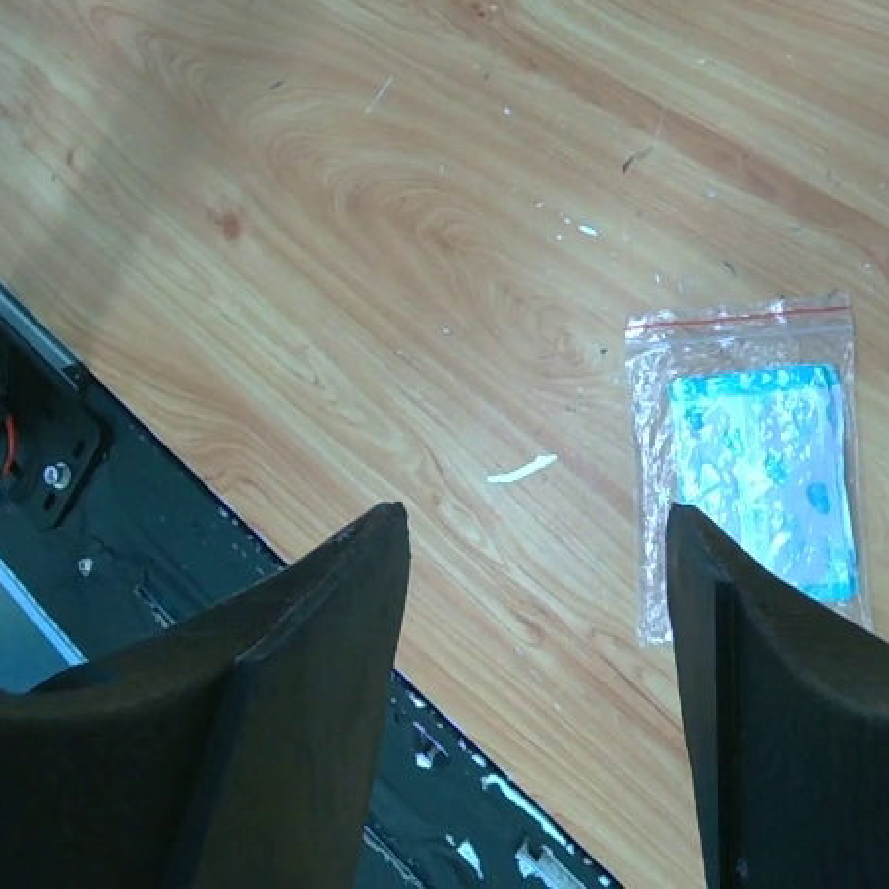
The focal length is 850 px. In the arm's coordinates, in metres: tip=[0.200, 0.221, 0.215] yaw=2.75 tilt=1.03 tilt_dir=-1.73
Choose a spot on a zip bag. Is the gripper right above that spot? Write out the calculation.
Zip bag: at (750, 461)
Going straight down, the gripper lands at: (731, 520)
Gap right in the image ~ 0.009 m
Gap up in the image ~ 0.022 m
Image right, in the arm's axes = (cos(yaw), sin(yaw)) = (cos(2.75), sin(2.75)) = (-0.924, 0.382)
Image up, in the arm's axes = (-sin(yaw), cos(yaw)) = (-0.382, -0.924)
Move = gap right * image right + gap up * image up = 0.009 * (-0.924, 0.382) + 0.022 * (-0.382, -0.924) = (-0.017, -0.017) m
New position = tip + move = (0.200, 0.221) + (-0.017, -0.017) = (0.183, 0.204) m
Length of the move = sqrt((-0.017)**2 + (-0.017)**2) = 0.024 m
Lined up (within 0.02 m)? 0.024 >= 0.02, so no
